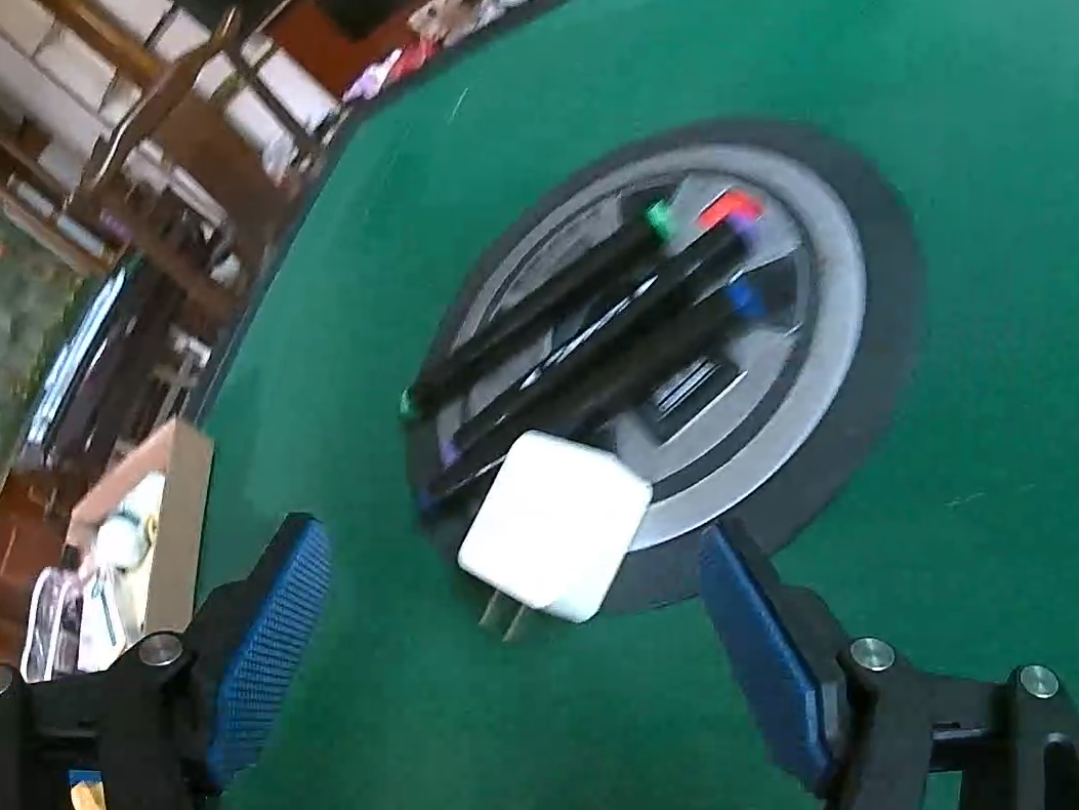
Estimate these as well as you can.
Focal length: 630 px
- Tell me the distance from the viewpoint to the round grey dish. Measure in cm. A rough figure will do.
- 18 centimeters
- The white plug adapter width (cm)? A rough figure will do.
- 5 centimeters
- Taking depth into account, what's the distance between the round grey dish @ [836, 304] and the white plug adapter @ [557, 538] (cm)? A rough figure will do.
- 11 centimeters
